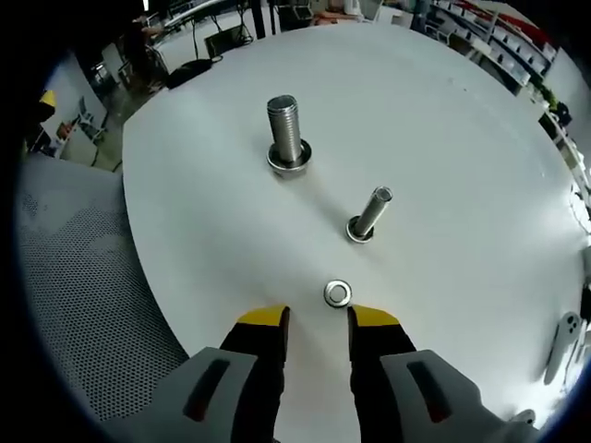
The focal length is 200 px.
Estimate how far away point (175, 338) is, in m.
0.11
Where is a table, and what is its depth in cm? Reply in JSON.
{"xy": [462, 166], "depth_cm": 16.7}
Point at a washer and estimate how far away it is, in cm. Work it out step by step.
Position in the image: (338, 293)
Opposite edges: (323, 293), (351, 293)
Size in pixels = 351 − 323 = 28 px
True size ≈ 1.9 cm
Depth = focal length × true size / size in pixels = 200 × 1.9 / 28 = 13.6 cm
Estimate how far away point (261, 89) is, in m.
0.22
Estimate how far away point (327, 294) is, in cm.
12.8
